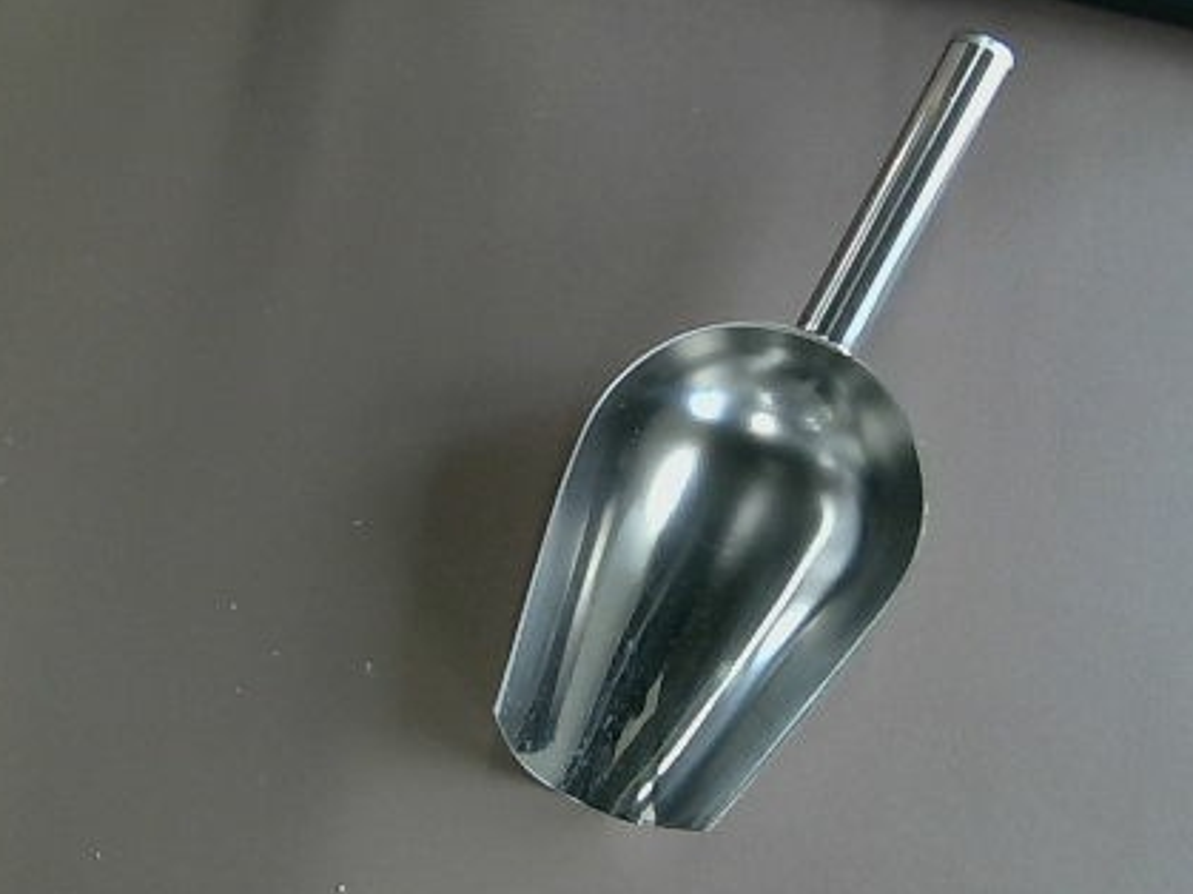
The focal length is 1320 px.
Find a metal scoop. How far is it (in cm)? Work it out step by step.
Location: (736, 522)
Opposite edges: (669, 343), (921, 514)
Apparent span = √((921 - 669)² + (514 - 343)²) = 305 px
Physical span ≈ 8.3 cm
Distance = focal length · physical span / apparent span = 1320 · 8.3 / 305 = 35.9 cm
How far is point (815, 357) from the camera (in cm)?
35.6
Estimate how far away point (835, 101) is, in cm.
41.3
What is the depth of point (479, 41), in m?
0.409
